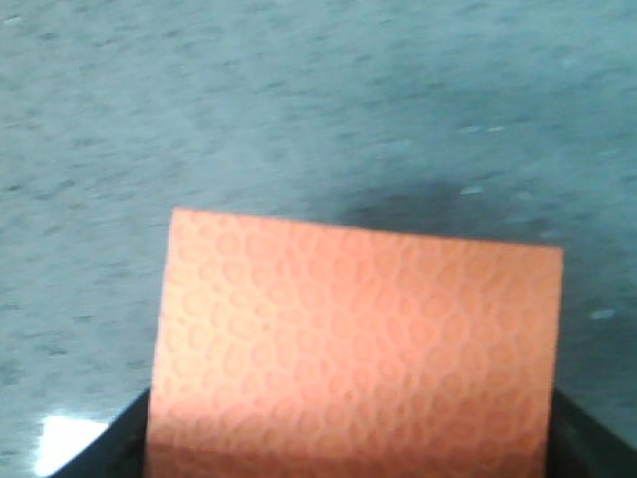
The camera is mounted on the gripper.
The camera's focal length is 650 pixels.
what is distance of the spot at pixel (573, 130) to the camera 21.6 cm
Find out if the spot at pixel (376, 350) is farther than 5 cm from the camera Yes
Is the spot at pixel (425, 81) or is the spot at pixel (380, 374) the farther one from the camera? The spot at pixel (425, 81)
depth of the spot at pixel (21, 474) 21.3 cm
